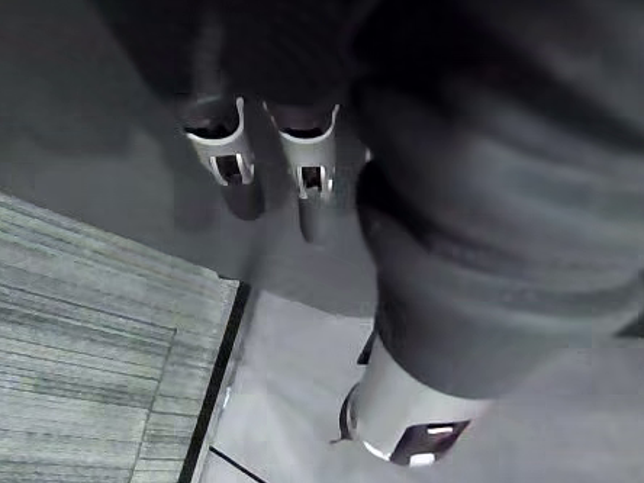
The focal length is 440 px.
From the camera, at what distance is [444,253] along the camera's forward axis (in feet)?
0.20

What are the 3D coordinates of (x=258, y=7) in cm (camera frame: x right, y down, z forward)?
(-0.8, -3.2, 6.7)

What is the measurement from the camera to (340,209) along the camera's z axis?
19.5cm

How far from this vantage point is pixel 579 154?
4.8 cm

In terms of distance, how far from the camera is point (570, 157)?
49 mm

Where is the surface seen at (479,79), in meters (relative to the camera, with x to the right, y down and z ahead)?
(0.017, -0.018, 0.049)

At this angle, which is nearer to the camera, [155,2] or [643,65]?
[643,65]

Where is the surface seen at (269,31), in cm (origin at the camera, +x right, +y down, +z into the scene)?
(-0.8, -3.1, 7.2)

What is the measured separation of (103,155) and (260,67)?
141mm

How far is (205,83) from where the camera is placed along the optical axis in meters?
0.09

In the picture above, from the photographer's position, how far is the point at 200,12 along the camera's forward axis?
72mm

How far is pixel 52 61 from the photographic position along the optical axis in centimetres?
14.5

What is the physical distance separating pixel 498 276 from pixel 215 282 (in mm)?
704

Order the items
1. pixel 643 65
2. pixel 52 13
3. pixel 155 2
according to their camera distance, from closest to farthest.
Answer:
pixel 643 65
pixel 155 2
pixel 52 13

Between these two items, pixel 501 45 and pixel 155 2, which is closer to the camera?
pixel 501 45

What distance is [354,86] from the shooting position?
6.7 cm

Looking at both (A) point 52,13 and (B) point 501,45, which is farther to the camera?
(A) point 52,13

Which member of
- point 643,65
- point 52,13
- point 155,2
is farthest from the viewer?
point 52,13

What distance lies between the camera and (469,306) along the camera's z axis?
58 mm

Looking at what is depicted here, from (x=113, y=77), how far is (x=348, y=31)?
0.10 m
